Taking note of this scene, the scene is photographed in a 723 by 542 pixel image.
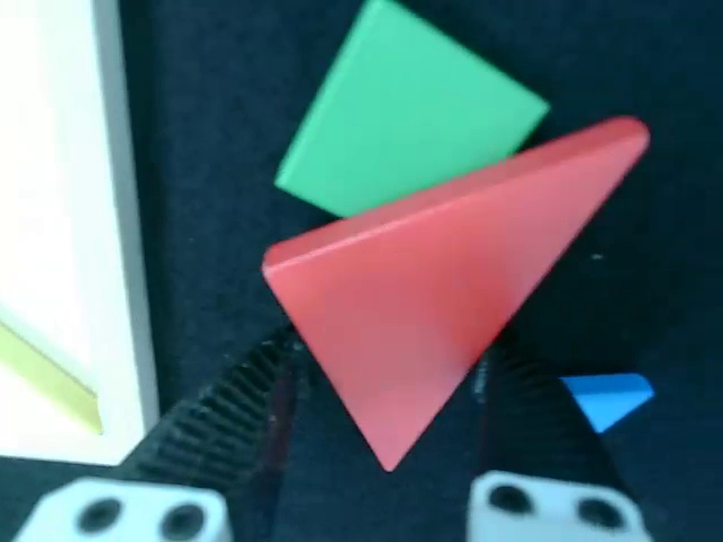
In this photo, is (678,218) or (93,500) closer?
(93,500)

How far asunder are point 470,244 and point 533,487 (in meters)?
0.043

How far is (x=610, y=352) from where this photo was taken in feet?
0.404

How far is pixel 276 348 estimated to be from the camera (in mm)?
112

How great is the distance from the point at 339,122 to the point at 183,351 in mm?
70

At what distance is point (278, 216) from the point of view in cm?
11.0

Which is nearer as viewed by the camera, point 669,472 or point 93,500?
point 93,500

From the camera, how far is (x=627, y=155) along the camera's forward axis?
0.088m

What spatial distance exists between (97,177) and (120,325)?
34 mm

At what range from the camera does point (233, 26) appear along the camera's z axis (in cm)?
9.3

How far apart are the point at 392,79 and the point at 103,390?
9.6cm

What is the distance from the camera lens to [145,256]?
11.5 cm

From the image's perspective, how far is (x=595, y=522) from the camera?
0.237ft

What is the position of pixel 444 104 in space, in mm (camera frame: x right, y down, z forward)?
(16, -28, 91)

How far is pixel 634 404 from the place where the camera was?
12.2 cm

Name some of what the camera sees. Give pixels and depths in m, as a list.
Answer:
- large red triangle [452,283]: 0.103 m
- tray [119,226]: 0.104 m

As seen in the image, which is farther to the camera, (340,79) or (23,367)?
(23,367)

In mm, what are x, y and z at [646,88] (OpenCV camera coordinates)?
(55, -33, 97)
